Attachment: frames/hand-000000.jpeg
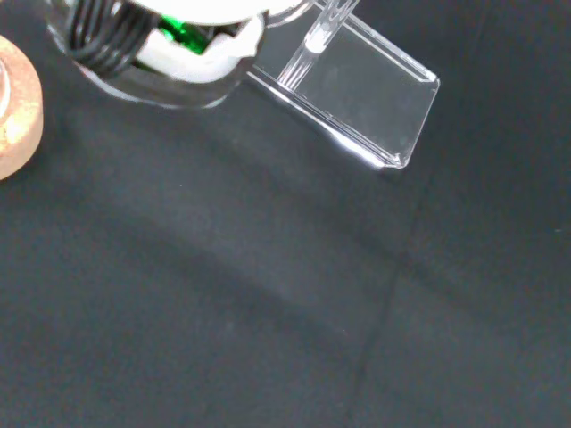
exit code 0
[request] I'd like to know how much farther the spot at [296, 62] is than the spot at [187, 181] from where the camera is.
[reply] approximately 60 millimetres
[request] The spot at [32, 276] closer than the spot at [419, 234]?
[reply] yes
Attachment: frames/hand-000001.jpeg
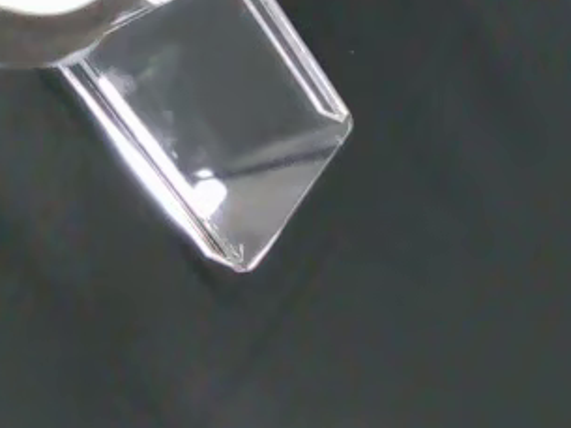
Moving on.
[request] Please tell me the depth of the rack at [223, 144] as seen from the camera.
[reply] approximately 424 millimetres
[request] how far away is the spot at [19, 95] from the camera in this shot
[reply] approximately 367 millimetres
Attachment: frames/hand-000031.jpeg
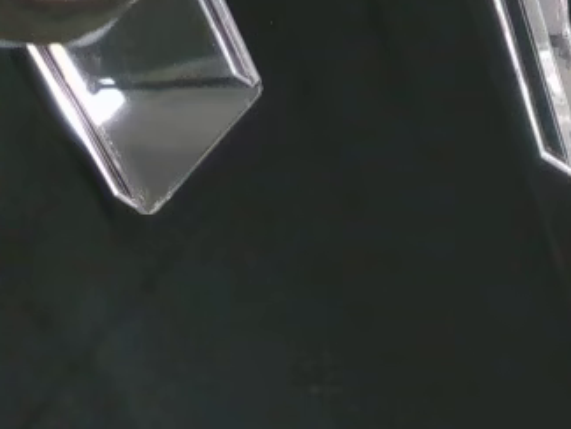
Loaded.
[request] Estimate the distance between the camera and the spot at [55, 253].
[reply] approximately 395 millimetres
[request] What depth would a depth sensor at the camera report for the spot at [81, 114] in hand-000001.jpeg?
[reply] approximately 383 millimetres
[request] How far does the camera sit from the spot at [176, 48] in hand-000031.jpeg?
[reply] approximately 441 millimetres
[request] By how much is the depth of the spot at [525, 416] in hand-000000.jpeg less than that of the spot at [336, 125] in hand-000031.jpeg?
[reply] 177 millimetres
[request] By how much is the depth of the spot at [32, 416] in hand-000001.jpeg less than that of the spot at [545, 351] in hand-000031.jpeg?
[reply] 373 millimetres
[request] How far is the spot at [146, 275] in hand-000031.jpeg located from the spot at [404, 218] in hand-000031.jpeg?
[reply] approximately 196 millimetres
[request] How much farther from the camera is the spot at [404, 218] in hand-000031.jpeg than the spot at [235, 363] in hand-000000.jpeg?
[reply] 290 millimetres
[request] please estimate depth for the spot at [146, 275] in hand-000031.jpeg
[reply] approximately 431 millimetres
